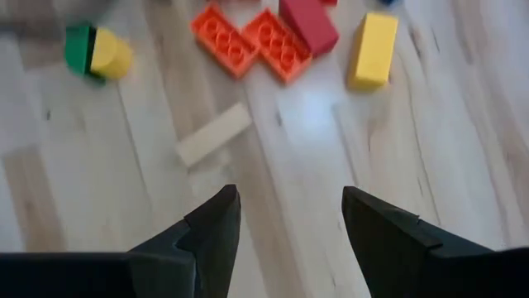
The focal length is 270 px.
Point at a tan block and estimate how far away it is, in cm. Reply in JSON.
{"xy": [212, 134], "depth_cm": 25.4}
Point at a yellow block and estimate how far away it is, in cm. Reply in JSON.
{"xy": [374, 50], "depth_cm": 24.1}
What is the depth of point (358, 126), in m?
0.269
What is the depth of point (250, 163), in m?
0.268
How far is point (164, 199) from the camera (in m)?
0.268
